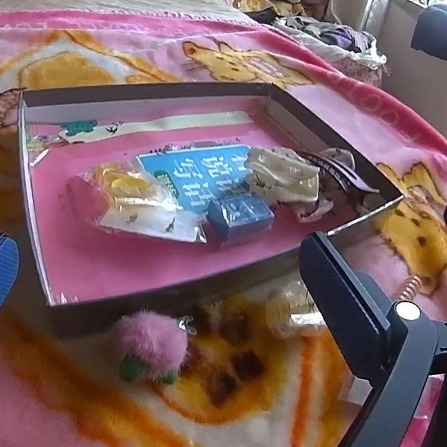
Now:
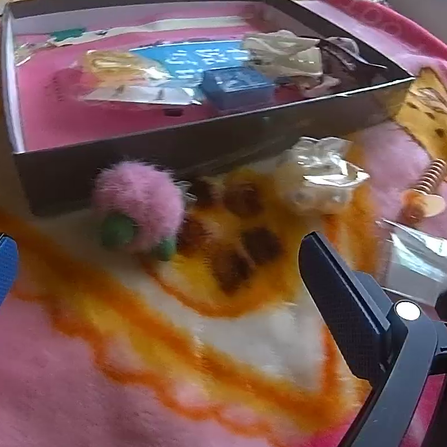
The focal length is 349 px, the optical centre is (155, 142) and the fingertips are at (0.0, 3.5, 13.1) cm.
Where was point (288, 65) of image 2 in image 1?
[288, 188]
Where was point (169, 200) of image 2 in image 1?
[178, 348]
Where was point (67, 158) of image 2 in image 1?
[92, 307]
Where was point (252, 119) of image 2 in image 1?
[251, 266]
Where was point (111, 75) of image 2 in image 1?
[124, 198]
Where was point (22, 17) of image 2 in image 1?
[35, 105]
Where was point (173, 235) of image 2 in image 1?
[178, 368]
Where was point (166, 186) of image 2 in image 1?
[176, 336]
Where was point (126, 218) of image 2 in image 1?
[143, 362]
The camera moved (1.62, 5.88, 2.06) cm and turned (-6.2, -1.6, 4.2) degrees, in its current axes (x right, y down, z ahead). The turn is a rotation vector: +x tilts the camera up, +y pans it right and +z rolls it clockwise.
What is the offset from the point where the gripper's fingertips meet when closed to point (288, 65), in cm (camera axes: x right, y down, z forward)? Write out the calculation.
Match in image 1: (288, 188)
Lens distortion: too large to triangulate
Depth ≈ 23.8 cm
Right of the camera ≈ 9.8 cm
Down from the camera ≈ -5.6 cm
From the fingertips = (right, down, depth) - fingertips = (9.8, -5.6, 23.8) - (0.0, 3.5, 13.1) = (9.8, -9.1, 10.7) cm
Is that point where the fingertips would close? no
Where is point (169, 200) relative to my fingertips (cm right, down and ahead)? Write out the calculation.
Match in image 1: (178, 348)
Lens distortion: too large to triangulate
Depth ≈ 13.7 cm
Right of the camera = (x - centre x) * depth / focal length = (169 - 155) * 13.7 / 349 = 0.5 cm
Down from the camera = (y - centre y) * depth / focal length = (200 - 142) * 13.7 / 349 = 2.3 cm
From the fingertips = (right, down, depth) - fingertips = (0.5, 2.3, 13.7) - (0.0, 3.5, 13.1) = (0.5, -1.2, 0.6) cm
Is that point where the fingertips would close? maybe
